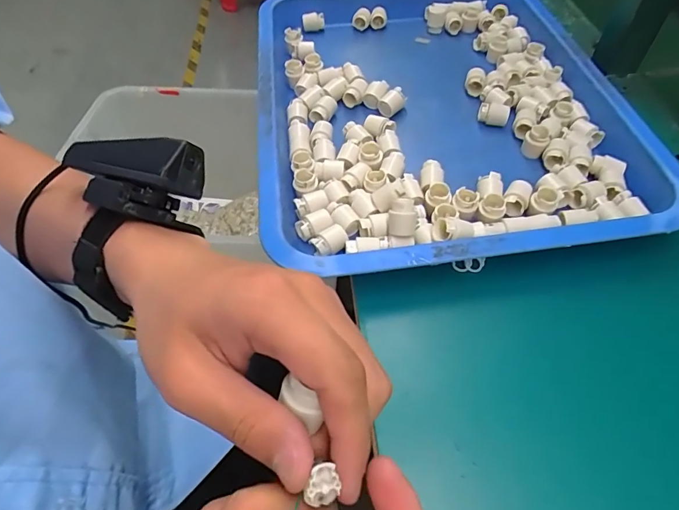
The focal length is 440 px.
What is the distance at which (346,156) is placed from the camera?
39.2 cm

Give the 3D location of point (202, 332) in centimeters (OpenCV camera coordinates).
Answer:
(-5.2, 3.0, 17.1)

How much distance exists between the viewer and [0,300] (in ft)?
0.718

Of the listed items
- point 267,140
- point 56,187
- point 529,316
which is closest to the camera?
point 56,187

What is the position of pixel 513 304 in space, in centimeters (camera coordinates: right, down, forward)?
(13.9, 3.9, 34.2)

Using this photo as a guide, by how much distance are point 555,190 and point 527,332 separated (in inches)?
4.66

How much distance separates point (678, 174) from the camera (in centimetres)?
33.0

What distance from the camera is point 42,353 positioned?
0.234m

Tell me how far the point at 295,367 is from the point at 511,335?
0.260 metres

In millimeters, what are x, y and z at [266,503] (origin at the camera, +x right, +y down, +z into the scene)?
(-25, 84, 152)

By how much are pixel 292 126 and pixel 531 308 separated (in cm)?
27.1

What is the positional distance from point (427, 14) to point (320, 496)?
0.573m

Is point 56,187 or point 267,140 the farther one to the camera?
point 267,140

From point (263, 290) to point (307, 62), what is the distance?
381mm

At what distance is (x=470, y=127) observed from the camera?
43.3cm

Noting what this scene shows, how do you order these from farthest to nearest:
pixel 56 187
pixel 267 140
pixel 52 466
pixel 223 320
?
pixel 267 140
pixel 56 187
pixel 52 466
pixel 223 320

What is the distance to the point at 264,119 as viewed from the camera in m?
0.408

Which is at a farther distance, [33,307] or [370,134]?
[370,134]

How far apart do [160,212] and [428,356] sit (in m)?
0.246

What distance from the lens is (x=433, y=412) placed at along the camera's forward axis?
0.394 m

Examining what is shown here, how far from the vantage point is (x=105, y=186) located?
23.0 centimetres

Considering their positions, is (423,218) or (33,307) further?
(423,218)

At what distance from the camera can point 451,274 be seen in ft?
1.118
